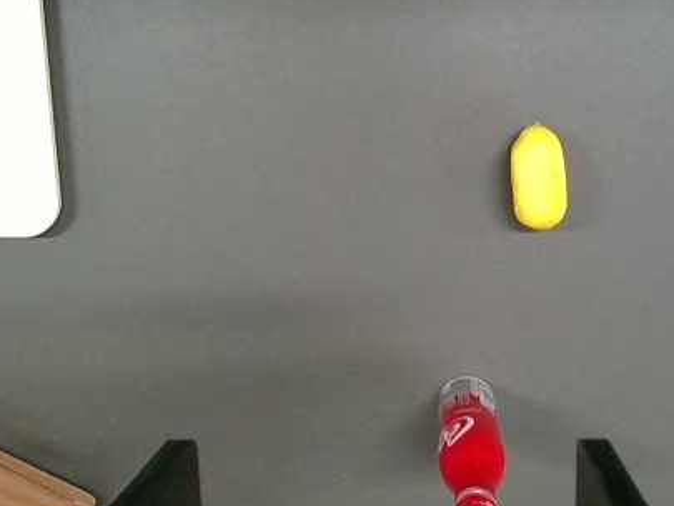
What's the camera's distance to the spot at x=182, y=418? Answer in a sentence. -> I'd say 647 mm.
Depth of the spot at x=400, y=433 from the viewer? Tell me briefly. -> 622 mm from the camera.
Need to know the nearer one: the spot at x=237, y=400 or the spot at x=435, y=54. Tell me briefly. -> The spot at x=435, y=54, by the look of it.
What is the depth value of the spot at x=418, y=353? Tell me briefly. -> 603 mm, roughly.
Give me the direct distance from the spot at x=435, y=54 to the spot at x=508, y=400. Tell me briefly. -> 328 mm or so.
